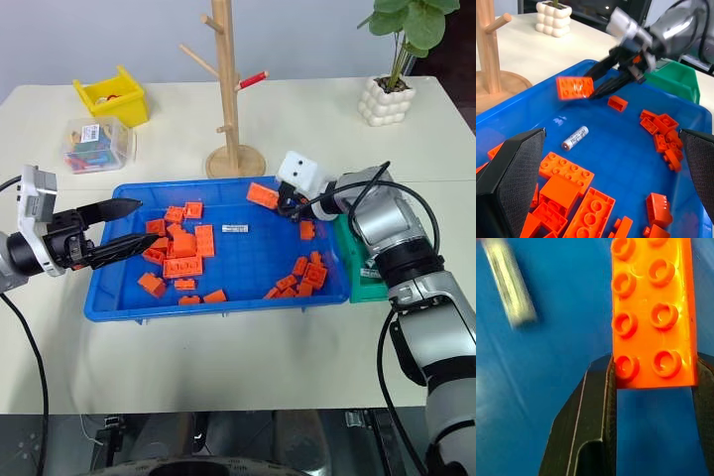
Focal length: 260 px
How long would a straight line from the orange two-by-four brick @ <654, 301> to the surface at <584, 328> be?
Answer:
distance from the orange two-by-four brick @ <654, 301> to the surface at <584, 328> is roughly 56 mm
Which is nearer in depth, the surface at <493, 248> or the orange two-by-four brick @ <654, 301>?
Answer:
Comparing how far the surface at <493, 248> and the orange two-by-four brick @ <654, 301> are from the camera, the nearer is the orange two-by-four brick @ <654, 301>.
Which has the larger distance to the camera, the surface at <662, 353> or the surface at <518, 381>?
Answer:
In terms of distance to the camera, between the surface at <662, 353> and the surface at <518, 381> the larger belongs to the surface at <518, 381>.
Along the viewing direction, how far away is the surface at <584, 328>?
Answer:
The estimated depth of the surface at <584, 328> from the camera is 140 mm.
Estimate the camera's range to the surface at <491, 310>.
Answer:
The scene depth at the surface at <491, 310> is 138 mm.
